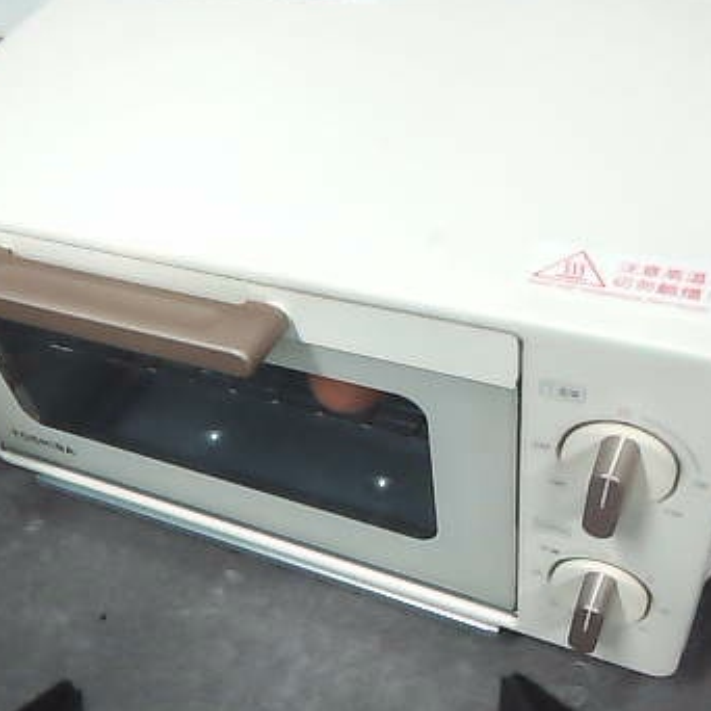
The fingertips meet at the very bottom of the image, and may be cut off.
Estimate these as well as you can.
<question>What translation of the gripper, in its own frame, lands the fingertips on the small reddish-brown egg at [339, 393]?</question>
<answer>Right by 19 mm, down by 26 mm and forward by 243 mm</answer>
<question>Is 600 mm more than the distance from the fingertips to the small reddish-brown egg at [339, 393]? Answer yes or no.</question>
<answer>Yes</answer>
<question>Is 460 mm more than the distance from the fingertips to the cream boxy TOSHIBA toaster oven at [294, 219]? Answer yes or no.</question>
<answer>Yes</answer>
